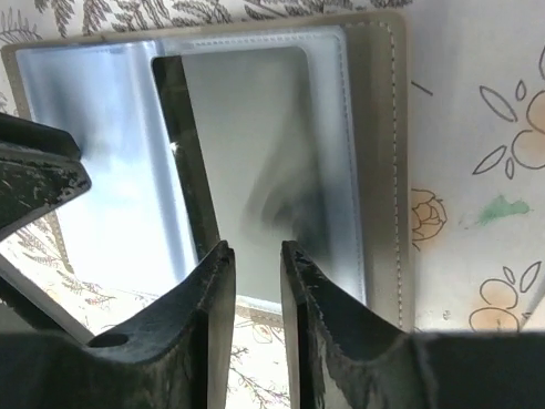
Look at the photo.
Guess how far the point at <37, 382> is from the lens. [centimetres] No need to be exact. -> 3 centimetres
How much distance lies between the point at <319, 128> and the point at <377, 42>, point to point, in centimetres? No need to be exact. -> 3 centimetres
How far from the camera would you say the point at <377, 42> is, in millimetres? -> 120 millimetres
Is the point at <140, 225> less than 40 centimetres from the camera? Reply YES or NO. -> YES
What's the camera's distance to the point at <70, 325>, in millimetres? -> 252 millimetres
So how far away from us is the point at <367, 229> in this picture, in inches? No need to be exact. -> 6 inches
